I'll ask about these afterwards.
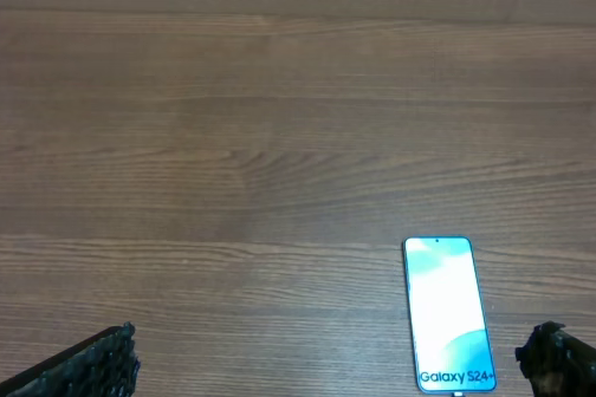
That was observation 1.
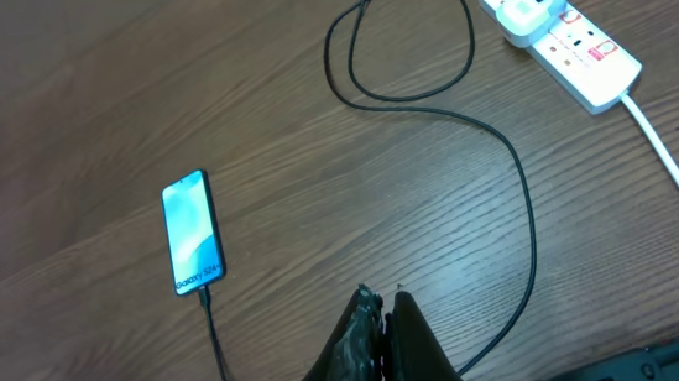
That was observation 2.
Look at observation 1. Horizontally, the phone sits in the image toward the right.
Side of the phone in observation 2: left.
